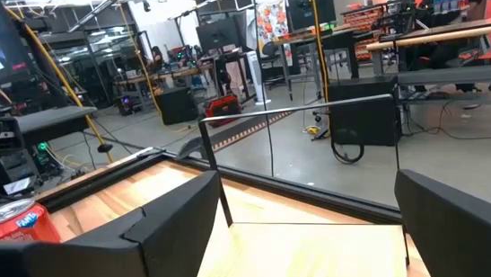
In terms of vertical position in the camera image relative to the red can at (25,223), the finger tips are further up.
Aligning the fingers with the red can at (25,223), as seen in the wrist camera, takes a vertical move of 16 centimeters down.
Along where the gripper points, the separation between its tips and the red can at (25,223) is 18 centimeters.
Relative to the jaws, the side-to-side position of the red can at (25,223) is 31 centimeters left.
